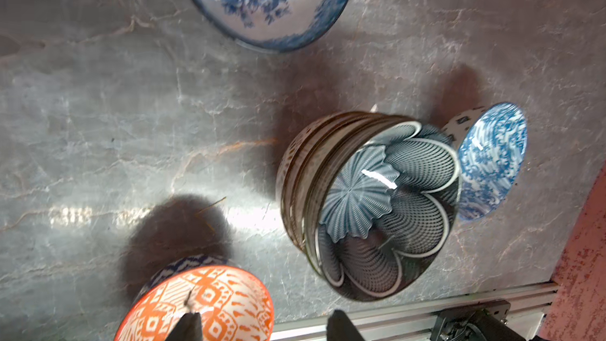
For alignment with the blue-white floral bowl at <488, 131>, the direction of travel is right.
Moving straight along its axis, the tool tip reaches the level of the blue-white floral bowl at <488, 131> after 234 mm.
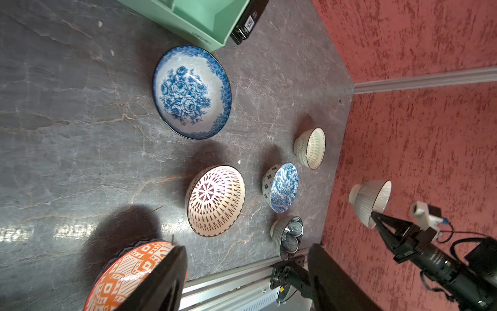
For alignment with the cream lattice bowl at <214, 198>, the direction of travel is left.
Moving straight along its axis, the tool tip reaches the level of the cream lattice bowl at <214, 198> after 201 mm.
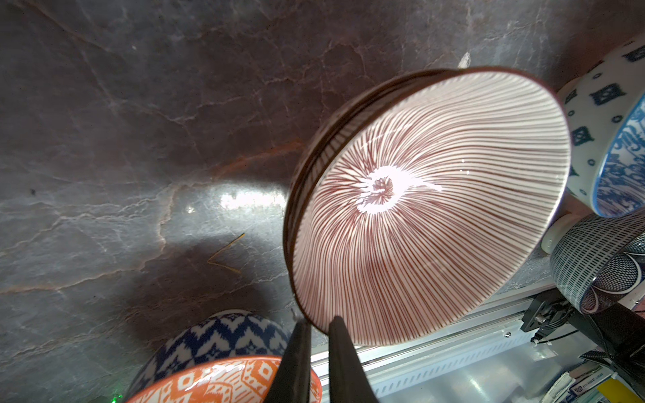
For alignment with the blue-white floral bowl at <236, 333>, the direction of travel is left.
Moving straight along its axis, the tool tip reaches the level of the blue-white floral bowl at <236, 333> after 17 mm.
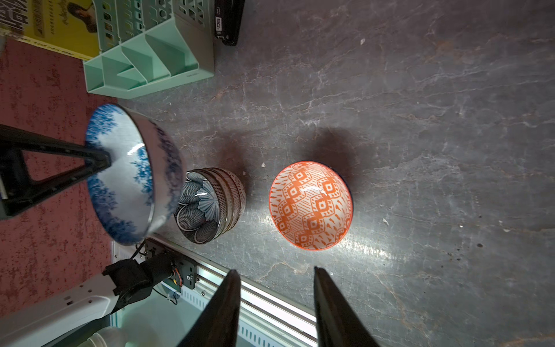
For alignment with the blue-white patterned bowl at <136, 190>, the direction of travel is left.
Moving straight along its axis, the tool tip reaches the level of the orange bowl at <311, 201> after 200 mm.
